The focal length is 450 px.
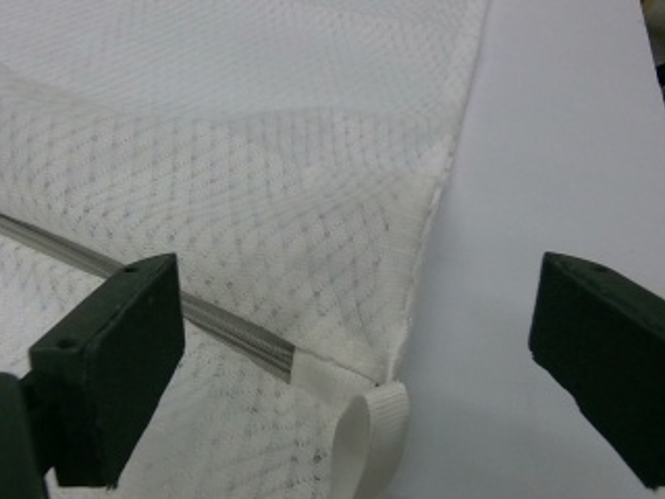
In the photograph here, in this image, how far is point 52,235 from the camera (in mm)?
151

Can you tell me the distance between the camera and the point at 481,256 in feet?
0.558

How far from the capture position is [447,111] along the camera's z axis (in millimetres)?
216

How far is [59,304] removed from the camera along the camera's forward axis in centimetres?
14.0

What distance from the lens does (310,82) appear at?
0.715 feet

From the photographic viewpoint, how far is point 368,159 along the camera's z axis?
191 millimetres

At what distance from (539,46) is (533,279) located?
160 mm

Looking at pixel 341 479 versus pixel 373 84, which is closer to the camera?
pixel 341 479

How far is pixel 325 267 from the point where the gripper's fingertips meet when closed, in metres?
0.026

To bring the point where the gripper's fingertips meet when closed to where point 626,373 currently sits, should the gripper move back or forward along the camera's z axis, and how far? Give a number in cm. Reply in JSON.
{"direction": "back", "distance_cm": 3.9}

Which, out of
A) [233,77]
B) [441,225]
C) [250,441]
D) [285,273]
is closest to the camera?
[250,441]

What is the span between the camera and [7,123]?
0.154m

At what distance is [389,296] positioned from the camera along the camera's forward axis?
0.129m

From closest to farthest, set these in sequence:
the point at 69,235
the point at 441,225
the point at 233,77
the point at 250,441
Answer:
the point at 250,441 → the point at 69,235 → the point at 441,225 → the point at 233,77

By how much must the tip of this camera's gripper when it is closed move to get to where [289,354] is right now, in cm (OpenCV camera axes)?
(-1.7, 2.2, 1.0)

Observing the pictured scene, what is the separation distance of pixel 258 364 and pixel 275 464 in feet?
0.082

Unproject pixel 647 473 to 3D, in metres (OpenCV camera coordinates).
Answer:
(0.048, 0.034, 0.070)

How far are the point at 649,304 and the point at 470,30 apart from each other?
22.9cm

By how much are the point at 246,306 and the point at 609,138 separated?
0.194 m

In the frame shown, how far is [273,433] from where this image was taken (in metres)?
0.109

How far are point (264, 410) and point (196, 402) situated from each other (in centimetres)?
1.7

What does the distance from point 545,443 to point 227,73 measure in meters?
0.199

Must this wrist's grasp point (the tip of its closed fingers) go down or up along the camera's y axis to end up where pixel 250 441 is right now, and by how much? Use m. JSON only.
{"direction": "down", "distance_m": 0.040}

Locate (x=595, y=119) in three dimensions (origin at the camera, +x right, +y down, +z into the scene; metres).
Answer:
(0.129, -0.064, 0.225)

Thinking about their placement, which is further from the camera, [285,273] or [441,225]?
[441,225]

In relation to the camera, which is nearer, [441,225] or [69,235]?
[69,235]

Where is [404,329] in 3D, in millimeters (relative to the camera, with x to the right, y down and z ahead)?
(19, 22, 122)
